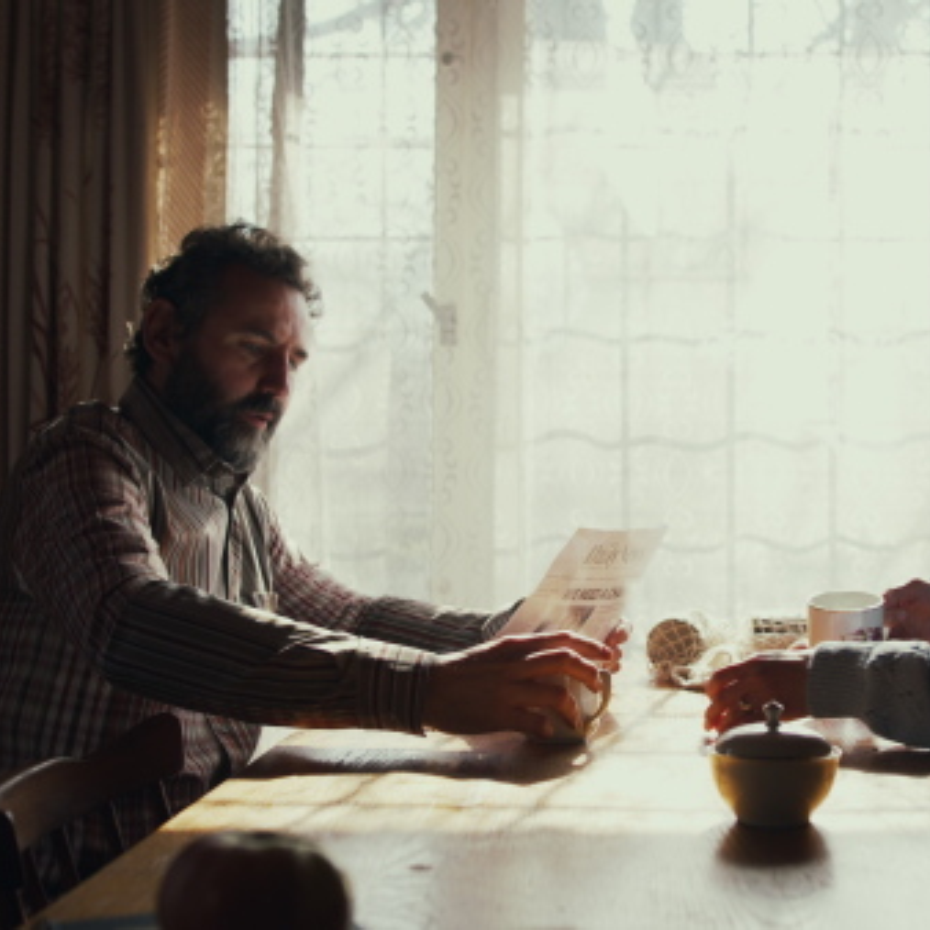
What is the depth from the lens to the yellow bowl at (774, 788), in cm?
133.3
